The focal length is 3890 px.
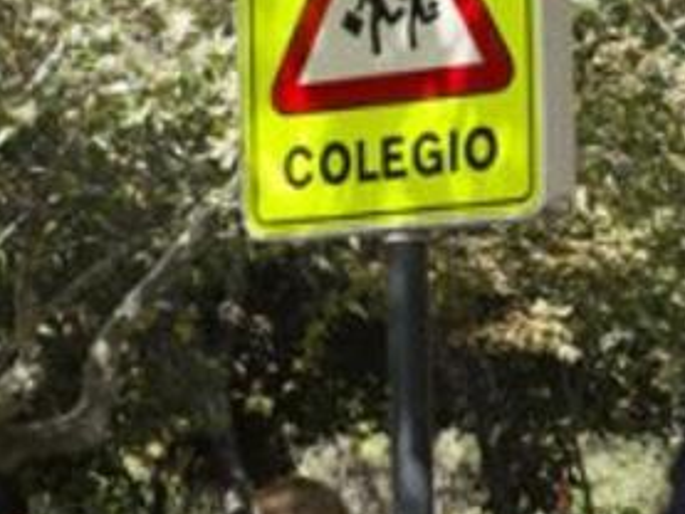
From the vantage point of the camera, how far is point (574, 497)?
4631cm

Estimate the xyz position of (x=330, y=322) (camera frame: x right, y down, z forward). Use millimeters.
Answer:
(-111, 590, 35072)

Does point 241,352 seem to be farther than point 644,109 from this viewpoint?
Yes

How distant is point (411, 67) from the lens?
614 centimetres

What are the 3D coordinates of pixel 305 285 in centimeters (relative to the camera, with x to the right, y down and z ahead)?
(-34, 26, 3565)

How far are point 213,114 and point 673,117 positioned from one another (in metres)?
5.27

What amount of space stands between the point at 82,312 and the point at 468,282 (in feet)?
11.0

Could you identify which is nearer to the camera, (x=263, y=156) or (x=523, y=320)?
(x=263, y=156)

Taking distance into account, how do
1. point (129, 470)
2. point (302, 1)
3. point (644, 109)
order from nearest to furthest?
point (302, 1), point (644, 109), point (129, 470)

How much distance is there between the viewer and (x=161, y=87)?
2254cm

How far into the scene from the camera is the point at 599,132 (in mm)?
26969

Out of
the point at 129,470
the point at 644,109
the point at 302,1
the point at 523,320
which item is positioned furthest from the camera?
the point at 129,470

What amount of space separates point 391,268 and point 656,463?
159ft

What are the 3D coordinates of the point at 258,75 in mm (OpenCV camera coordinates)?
(-137, -297, 6391)

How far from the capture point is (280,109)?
6354mm

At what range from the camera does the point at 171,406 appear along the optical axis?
111 ft

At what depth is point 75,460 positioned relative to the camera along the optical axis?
39500 mm

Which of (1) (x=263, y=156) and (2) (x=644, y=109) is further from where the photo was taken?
(2) (x=644, y=109)

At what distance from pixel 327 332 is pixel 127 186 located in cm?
1059

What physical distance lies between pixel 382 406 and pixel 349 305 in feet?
26.0

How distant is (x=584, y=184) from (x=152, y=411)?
285 inches

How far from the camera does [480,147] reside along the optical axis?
6053 mm

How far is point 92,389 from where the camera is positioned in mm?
28988
